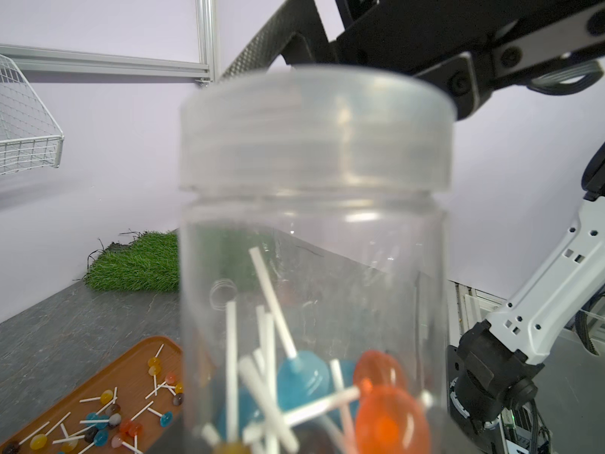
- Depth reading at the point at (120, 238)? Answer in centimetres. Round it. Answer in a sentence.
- The point at (120, 238) appears at a camera distance of 63 cm.
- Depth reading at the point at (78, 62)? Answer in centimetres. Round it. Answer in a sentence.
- The point at (78, 62) appears at a camera distance of 45 cm.
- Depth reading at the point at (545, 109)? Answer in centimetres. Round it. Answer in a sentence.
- The point at (545, 109) appears at a camera distance of 49 cm.
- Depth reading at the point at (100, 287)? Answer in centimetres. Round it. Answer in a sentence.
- The point at (100, 287) appears at a camera distance of 52 cm.
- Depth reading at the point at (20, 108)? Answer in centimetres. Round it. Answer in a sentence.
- The point at (20, 108) appears at a camera distance of 40 cm.
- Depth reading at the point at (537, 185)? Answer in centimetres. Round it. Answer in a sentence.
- The point at (537, 185) appears at a camera distance of 54 cm.
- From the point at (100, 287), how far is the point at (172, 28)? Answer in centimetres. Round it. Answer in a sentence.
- The segment joining the point at (100, 287) and the point at (172, 28) has a length of 58 cm.
